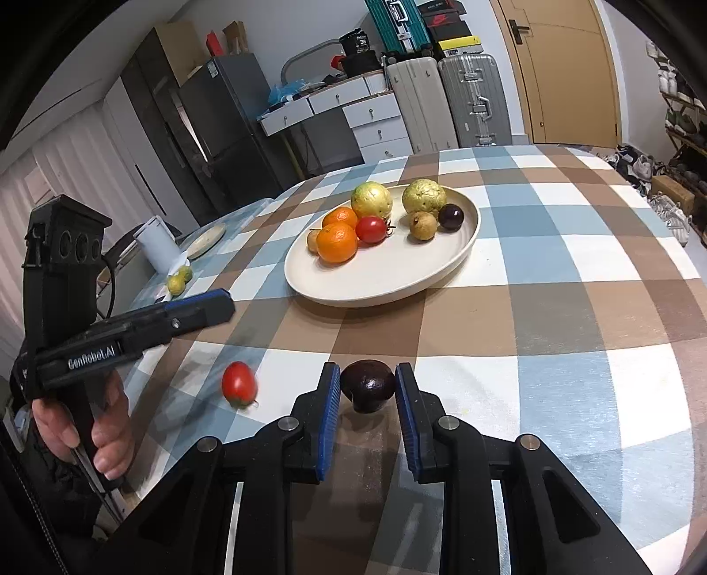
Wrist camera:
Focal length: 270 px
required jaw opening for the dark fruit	2.4 cm
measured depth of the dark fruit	11.4 cm
